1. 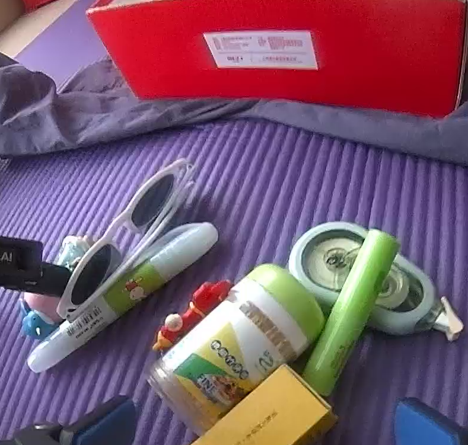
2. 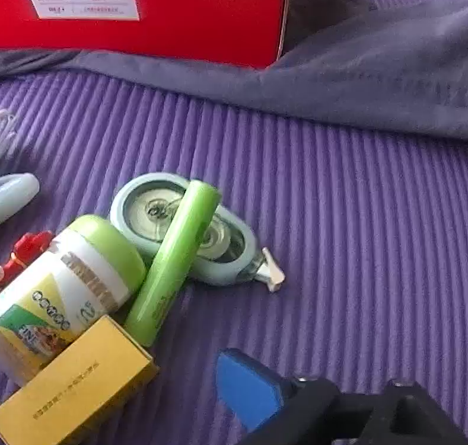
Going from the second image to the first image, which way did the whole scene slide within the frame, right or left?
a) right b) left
a) right
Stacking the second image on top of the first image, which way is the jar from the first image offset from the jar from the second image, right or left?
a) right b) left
a) right
